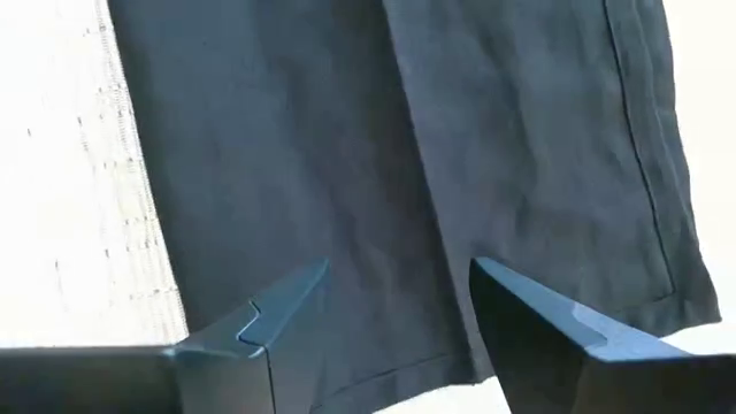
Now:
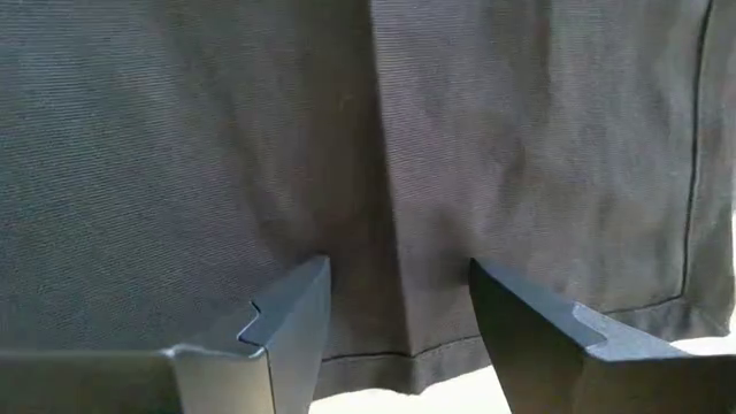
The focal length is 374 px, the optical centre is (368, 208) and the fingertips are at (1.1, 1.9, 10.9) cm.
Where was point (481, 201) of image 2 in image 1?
[502, 230]
